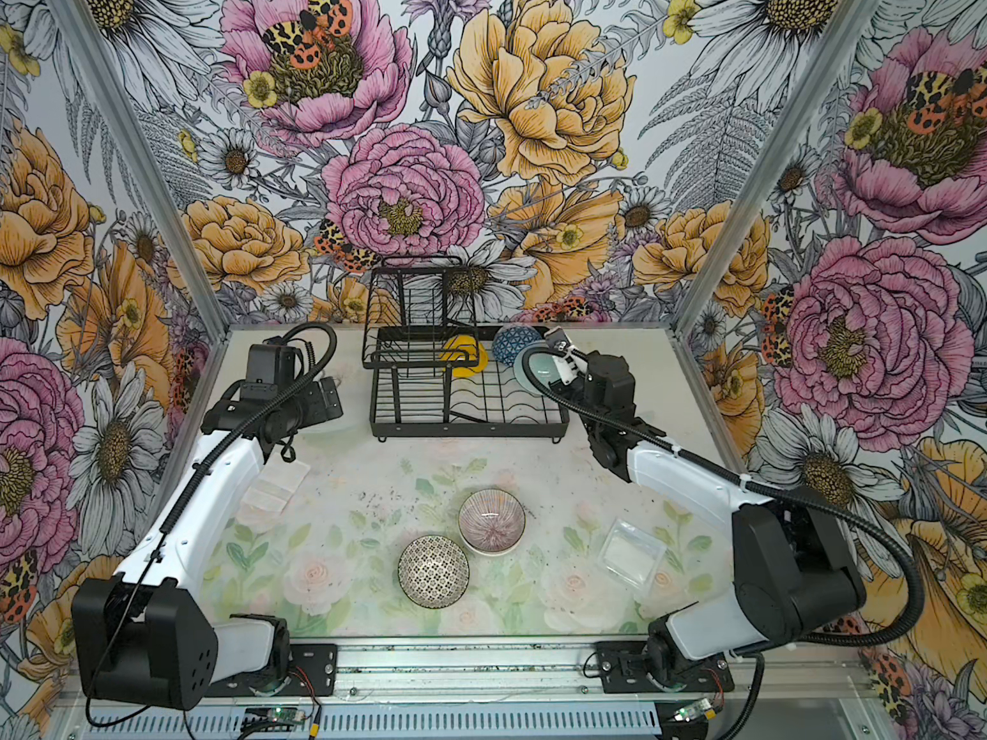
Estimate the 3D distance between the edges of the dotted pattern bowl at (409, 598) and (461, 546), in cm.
12.2
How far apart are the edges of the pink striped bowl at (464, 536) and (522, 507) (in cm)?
11.4
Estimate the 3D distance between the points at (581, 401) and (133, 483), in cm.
83.5
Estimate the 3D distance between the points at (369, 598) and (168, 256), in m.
0.815
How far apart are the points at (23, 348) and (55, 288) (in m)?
0.107
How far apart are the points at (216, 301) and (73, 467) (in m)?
0.547
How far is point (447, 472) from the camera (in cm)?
97.4
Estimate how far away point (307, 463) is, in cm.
99.2
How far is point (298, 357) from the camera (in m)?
0.670
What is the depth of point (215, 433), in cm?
54.5
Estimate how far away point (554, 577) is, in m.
0.853
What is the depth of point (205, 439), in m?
0.539
